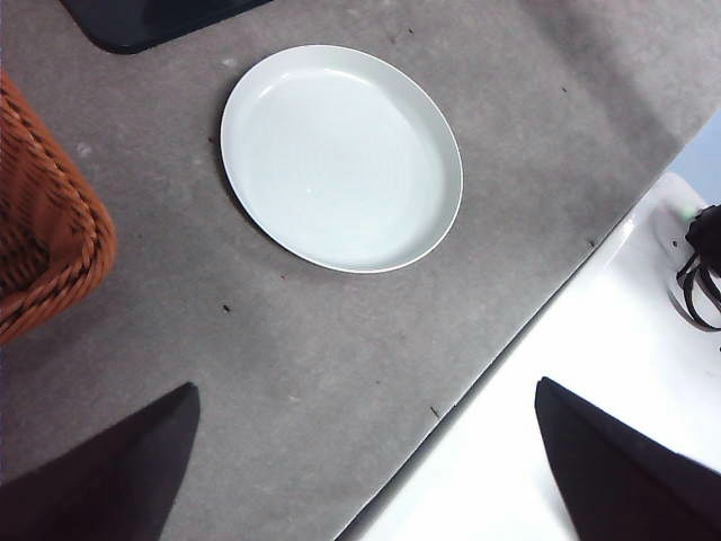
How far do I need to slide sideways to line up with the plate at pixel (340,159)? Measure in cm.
To line the gripper up with the plate at pixel (340,159), it needs to move 2.3 cm left.
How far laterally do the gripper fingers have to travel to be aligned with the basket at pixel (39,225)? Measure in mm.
The left-right offset of the basket at pixel (39,225) with respect to the end effector is 184 mm left.
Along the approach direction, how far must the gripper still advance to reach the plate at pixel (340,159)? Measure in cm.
Depth-wise, along the approach, the plate at pixel (340,159) lies in front of the fingers by 29.5 cm.
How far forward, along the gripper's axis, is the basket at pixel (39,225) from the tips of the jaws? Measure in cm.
The fingertips would come level with the basket at pixel (39,225) after a forward move of 17.2 cm.
